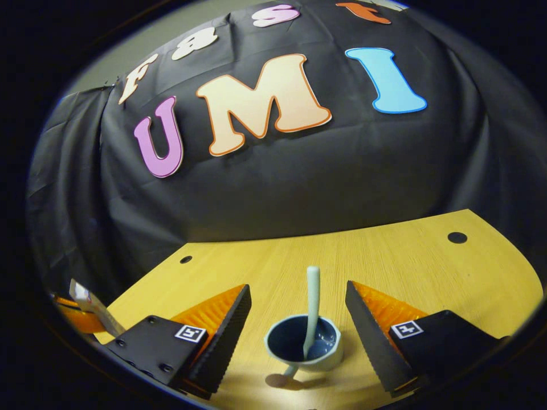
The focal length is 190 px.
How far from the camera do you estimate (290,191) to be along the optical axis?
0.518 meters

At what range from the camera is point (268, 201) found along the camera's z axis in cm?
54.9

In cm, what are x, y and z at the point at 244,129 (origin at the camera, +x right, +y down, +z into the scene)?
(-9.1, -24.7, 48.6)

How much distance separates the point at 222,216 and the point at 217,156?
22.6cm

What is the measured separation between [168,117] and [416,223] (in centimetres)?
87.5

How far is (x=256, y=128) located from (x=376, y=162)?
13.65 inches

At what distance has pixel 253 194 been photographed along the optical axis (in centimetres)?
55.2

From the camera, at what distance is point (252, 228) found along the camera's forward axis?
601 mm

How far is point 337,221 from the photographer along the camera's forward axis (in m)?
0.512

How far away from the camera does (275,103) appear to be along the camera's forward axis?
44.1cm

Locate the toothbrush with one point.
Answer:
[311, 307]

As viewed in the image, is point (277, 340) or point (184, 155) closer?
point (277, 340)

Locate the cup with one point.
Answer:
(304, 344)

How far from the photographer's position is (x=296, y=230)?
56.1cm

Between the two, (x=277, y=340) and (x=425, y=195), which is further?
(x=425, y=195)

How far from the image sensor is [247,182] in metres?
0.542

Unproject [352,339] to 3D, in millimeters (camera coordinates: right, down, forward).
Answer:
(103, 220, 173)

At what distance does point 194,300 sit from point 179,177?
0.439m

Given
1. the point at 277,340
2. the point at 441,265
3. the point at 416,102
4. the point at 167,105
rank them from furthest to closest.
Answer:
1. the point at 167,105
2. the point at 416,102
3. the point at 441,265
4. the point at 277,340
